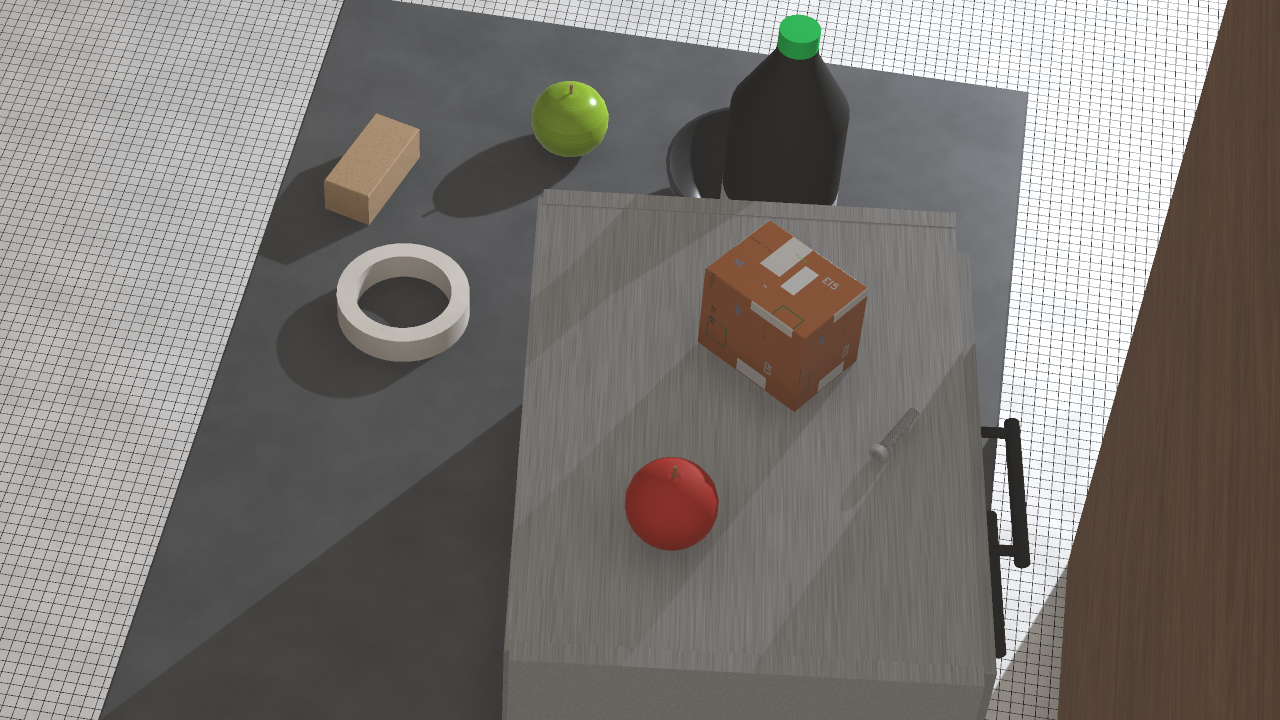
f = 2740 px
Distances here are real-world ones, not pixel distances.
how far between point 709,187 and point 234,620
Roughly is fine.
Approximately 2 feet.

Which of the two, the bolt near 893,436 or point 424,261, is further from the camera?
Point 424,261.

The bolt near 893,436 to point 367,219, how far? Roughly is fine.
Approximately 2 feet.

